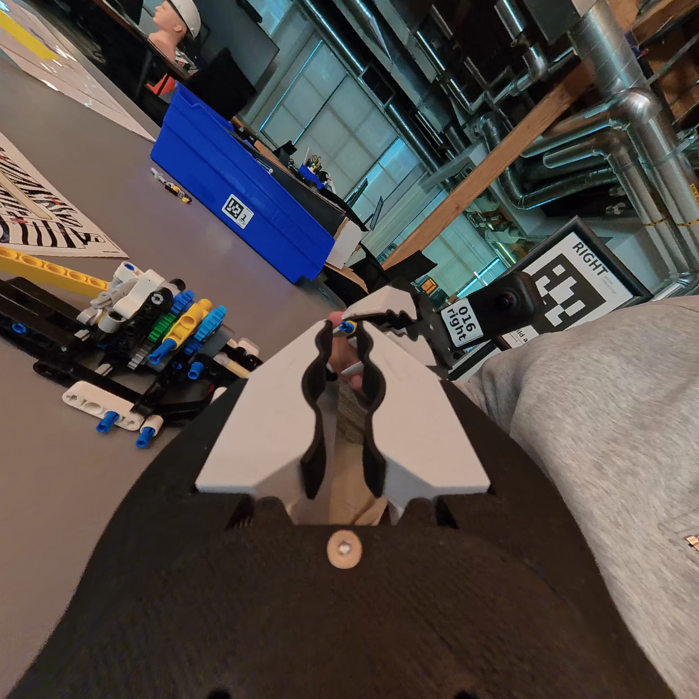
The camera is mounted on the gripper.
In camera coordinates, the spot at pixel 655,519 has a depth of 0.17m.
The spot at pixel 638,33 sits 2.02m from the camera.
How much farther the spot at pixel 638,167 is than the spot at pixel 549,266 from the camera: 1.40m.
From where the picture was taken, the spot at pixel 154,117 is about 1.92m away.
